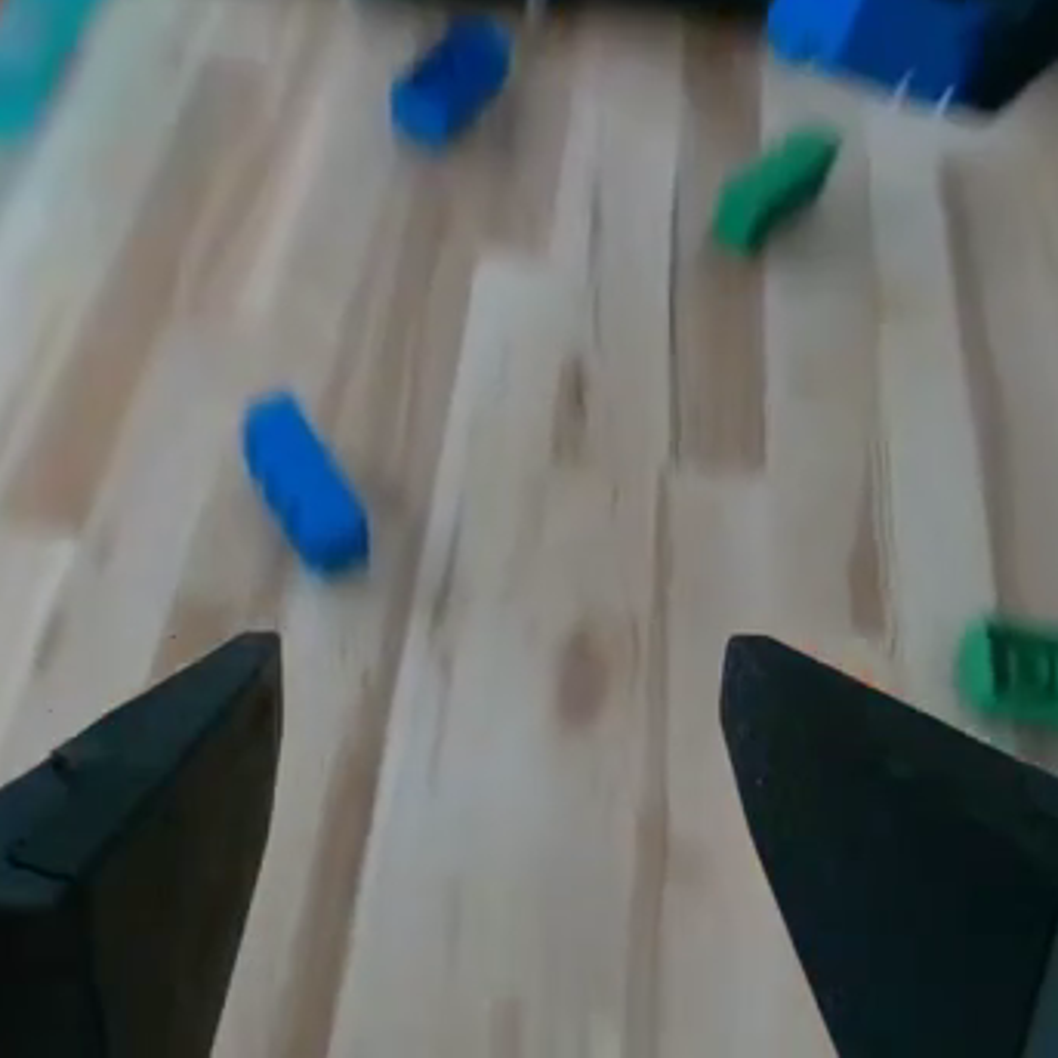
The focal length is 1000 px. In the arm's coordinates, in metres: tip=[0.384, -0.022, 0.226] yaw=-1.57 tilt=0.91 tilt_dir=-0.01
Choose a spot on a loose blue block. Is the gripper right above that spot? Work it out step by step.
Loose blue block: pixel (303, 479)
Spot straight below the gripper: (455, 983)
Offset right in the picture ≈ -0.054 m
Offset up in the picture ≈ 0.163 m
Picture right, in the arm's axes = (cos(yaw), sin(yaw)) = (cos(-1.57), sin(-1.57)) = (0.001, -1.000)
Picture up, in the arm's axes = (-sin(yaw), cos(yaw)) = (1.000, 0.001)
Move = offset right * picture right + offset up * picture up = -0.054 * (0.001, -1.000) + 0.163 * (1.000, 0.001) = (0.163, 0.054) m
New position = tip + move = (0.384, -0.022) + (0.163, 0.054) = (0.547, 0.032) m
Length of the move = sqrt(0.163^2 + 0.054^2) = 0.172 m
Lined up (within 0.02 m)? 0.172 >= 0.02, so no
